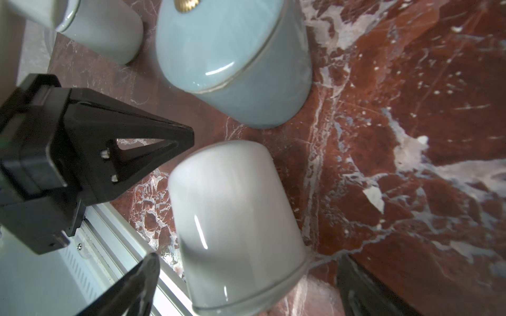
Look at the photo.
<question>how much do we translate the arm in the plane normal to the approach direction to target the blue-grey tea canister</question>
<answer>7 millimeters to the left / 93 millimeters up</answer>
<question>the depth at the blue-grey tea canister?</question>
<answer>76 millimeters</answer>
